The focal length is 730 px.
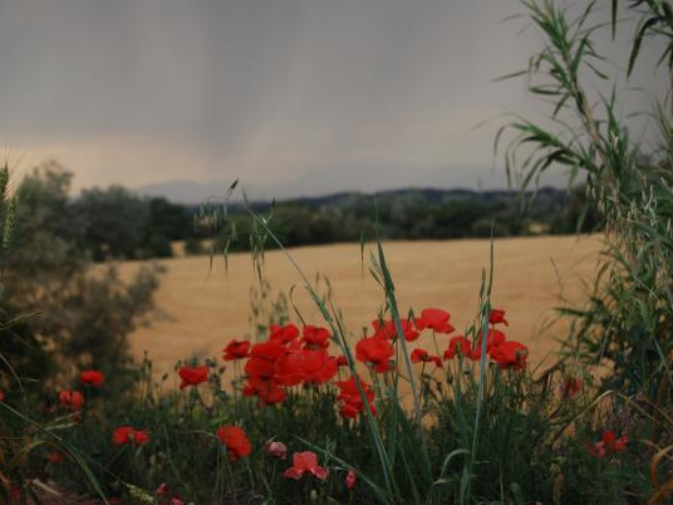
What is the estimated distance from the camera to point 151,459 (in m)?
3.04

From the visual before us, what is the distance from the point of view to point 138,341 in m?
12.9

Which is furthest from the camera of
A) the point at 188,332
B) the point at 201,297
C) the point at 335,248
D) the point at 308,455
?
the point at 335,248

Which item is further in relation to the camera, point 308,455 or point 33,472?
point 33,472

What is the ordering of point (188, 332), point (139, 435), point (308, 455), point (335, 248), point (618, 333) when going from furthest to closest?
point (335, 248), point (188, 332), point (618, 333), point (139, 435), point (308, 455)

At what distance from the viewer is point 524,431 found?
2.53m

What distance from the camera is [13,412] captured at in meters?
2.00

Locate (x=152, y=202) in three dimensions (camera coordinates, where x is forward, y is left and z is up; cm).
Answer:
(2647, 667, 180)

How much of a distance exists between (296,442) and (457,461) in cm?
66

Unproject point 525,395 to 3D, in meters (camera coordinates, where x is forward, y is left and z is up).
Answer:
(2.98, -0.77, -0.58)

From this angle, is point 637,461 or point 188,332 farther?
point 188,332

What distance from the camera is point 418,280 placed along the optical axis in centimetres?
1690

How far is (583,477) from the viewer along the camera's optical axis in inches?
97.9

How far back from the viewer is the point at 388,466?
2.04 metres

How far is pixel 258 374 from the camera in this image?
261 cm

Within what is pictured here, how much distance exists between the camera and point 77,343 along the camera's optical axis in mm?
8297

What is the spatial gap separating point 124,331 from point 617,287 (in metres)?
6.67

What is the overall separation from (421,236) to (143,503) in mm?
24899

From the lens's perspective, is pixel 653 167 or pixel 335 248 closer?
pixel 653 167

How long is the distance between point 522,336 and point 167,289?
10.7 m

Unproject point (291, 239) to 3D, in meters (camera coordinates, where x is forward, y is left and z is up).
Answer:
(27.38, 1.67, 0.49)

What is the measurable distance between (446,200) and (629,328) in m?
27.1

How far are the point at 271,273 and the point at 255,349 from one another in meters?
16.8
